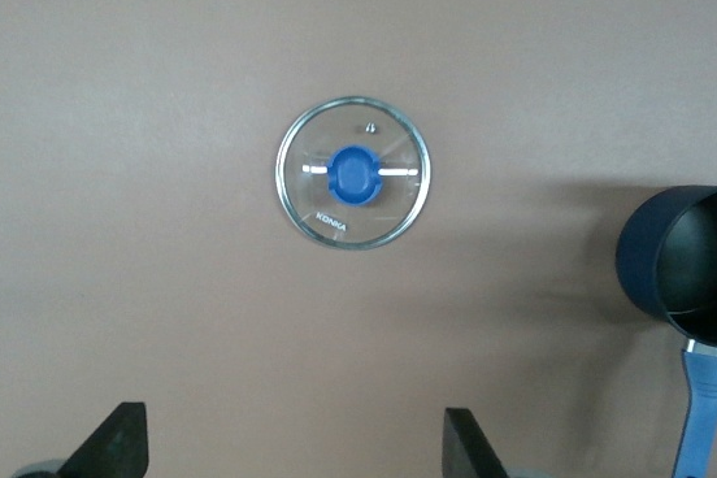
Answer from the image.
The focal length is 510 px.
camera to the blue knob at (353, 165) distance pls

Estimated at 517 mm.

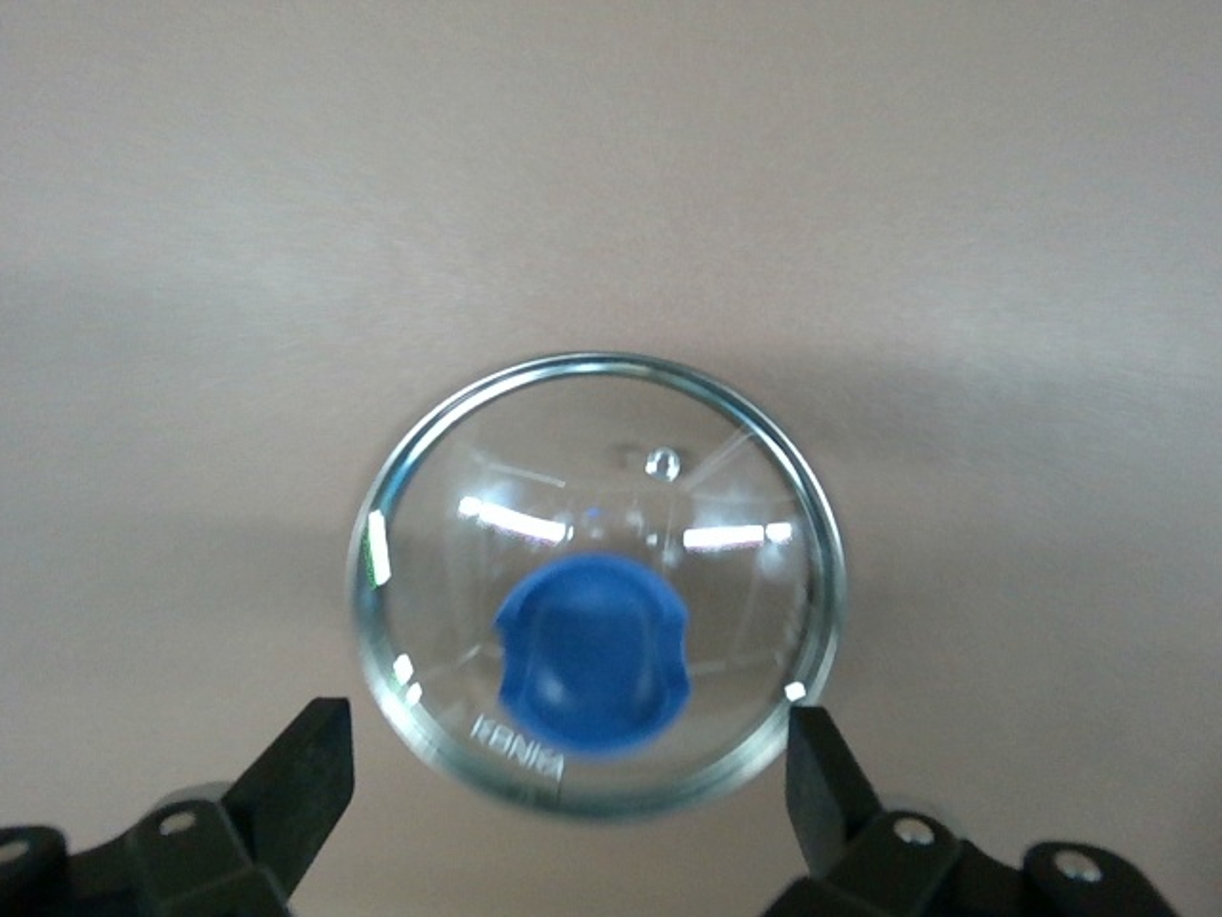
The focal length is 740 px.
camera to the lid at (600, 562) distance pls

Estimated at 212 mm.

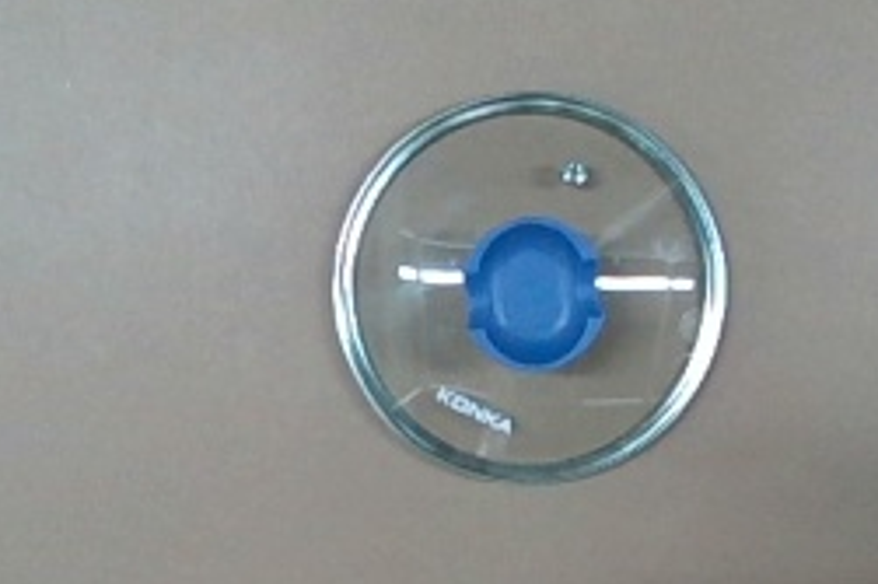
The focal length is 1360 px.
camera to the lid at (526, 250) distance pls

Estimated at 551 mm.

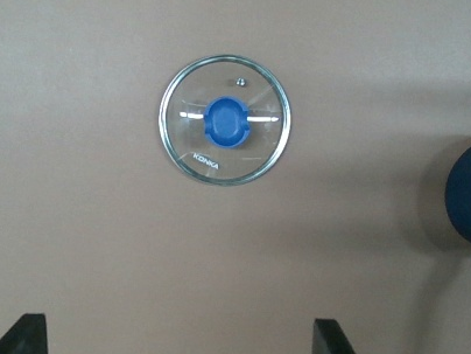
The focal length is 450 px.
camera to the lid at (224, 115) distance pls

Estimated at 547 mm.

